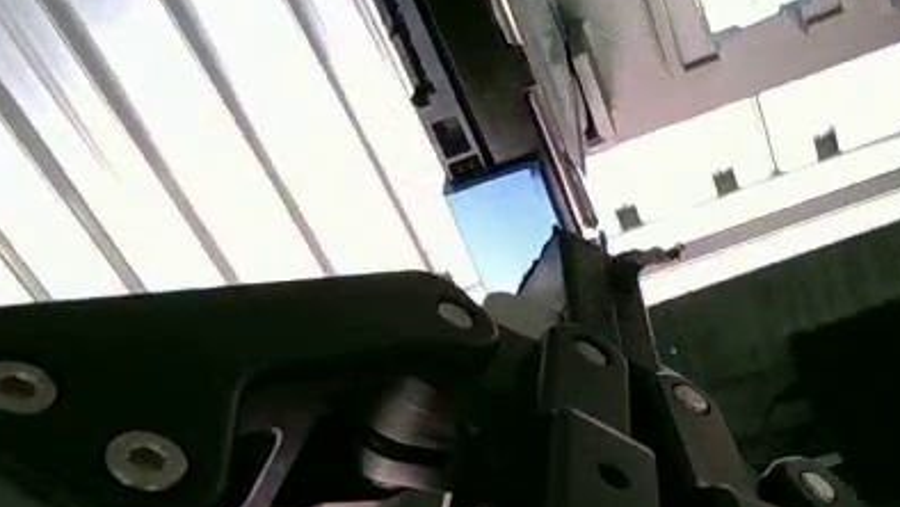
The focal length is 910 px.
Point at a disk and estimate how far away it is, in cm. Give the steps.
Position in the image: (501, 229)
Endpoints: (464, 243), (558, 207)
Apparent size = √((558 - 464)² + (243 - 207)²) = 101 px
Physical size ≈ 2.1 cm
Distance from the camera = focal length · physical size / apparent size = 910 · 2.1 / 101 = 18.9 cm
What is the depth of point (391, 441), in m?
0.109
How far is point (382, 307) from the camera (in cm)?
10.8
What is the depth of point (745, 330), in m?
1.326
